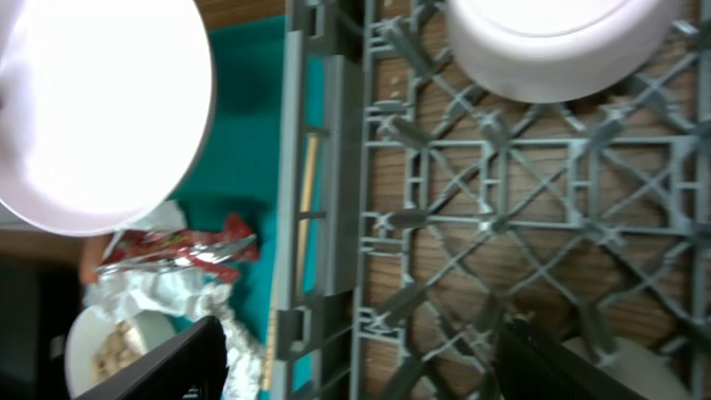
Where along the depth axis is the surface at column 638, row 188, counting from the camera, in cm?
About 22.5 cm.
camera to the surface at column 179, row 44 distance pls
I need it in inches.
Somewhere near 9.4 in.
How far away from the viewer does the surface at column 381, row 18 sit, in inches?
Around 12.0 in.
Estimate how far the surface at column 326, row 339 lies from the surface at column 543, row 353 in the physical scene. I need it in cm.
Straight line: 20.9 cm.
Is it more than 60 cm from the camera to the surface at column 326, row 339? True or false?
False
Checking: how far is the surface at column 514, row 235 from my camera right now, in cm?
Looks like 25.5 cm.
